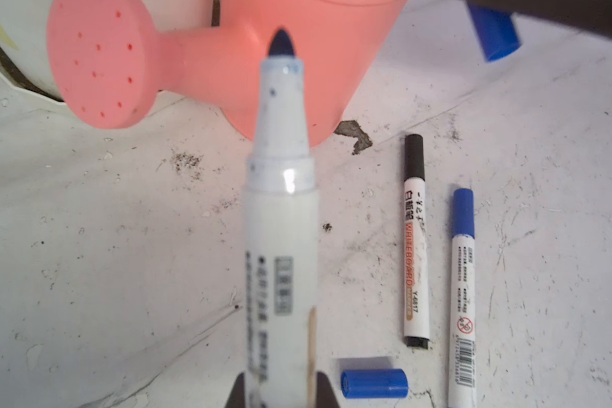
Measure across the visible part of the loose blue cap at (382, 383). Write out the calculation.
Real size ~ 3.7 cm
Edge pixels: (340, 384), (408, 383)
Size in the image = sqrt((408 - 340)**2 + (384 - 383)**2) = 68 px
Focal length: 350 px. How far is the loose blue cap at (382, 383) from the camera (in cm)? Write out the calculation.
Distance from the camera = focal length * real size / size in the image = 350 * 3.7 / 68 = 19.0 cm
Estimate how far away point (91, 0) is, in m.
0.099
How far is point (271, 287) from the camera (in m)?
0.056
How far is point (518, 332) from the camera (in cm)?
22.7
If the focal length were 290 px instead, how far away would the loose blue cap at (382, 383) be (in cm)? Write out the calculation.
Distance from the camera = focal length * real size / size in the image = 290 * 3.7 / 68 = 15.8 cm
